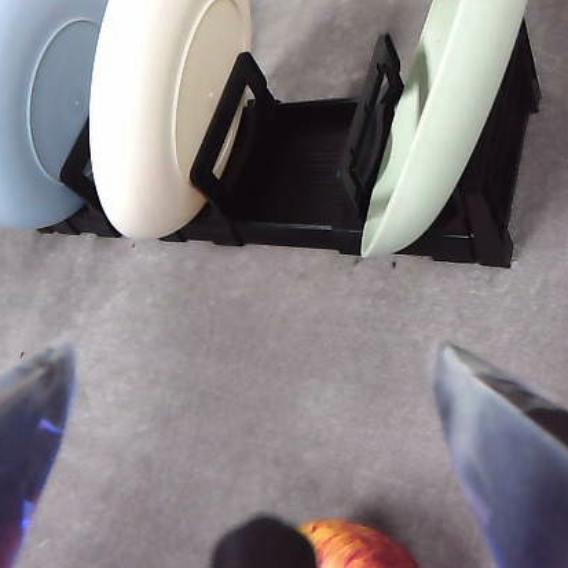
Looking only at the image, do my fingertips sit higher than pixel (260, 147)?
nope
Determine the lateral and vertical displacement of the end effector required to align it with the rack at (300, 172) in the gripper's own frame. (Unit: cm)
right 3 and down 4
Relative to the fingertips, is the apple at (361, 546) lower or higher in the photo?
lower
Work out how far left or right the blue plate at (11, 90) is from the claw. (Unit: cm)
left 15
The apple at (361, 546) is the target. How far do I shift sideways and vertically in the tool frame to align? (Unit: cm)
right 4 and down 13
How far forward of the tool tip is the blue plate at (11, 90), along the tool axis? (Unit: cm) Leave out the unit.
29
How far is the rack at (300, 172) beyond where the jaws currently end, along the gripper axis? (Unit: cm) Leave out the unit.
31
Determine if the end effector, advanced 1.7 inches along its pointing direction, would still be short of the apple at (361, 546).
yep
